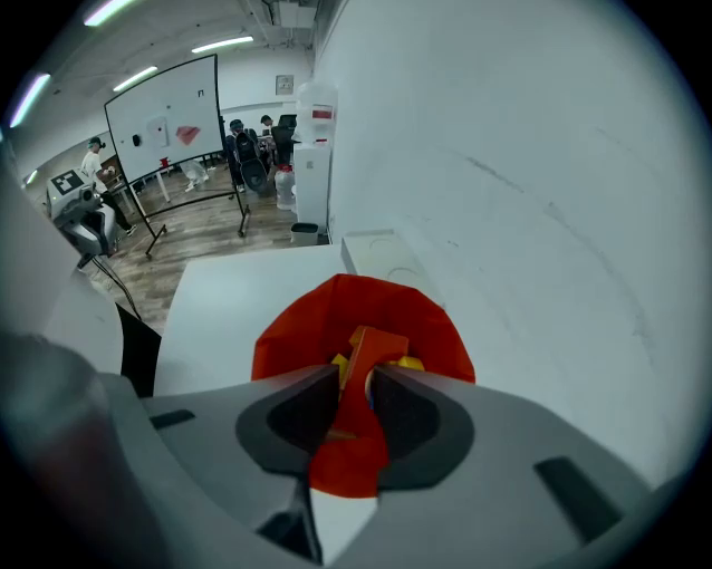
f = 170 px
Prompt: Depth estimate for the point at (262, 213), please. (Unit: cm)
Response: around 181.7 cm

Prompt: Depth estimate for the point at (471, 282), please. (Unit: cm)
Response: around 22.7 cm

Prompt: Depth estimate for the point at (335, 222), please. (Unit: cm)
Response: around 121.0 cm

Prompt: Depth estimate for the point at (201, 241), please. (Unit: cm)
Response: around 140.7 cm

Prompt: Depth estimate for the point at (458, 190), please. (Unit: cm)
Response: around 22.3 cm

Prompt: Depth estimate for the point at (462, 142), please. (Unit: cm)
Response: around 18.7 cm

Prompt: Please report the distance between the lens and the point at (486, 377). (Unit: cm)
Response: around 19.9 cm

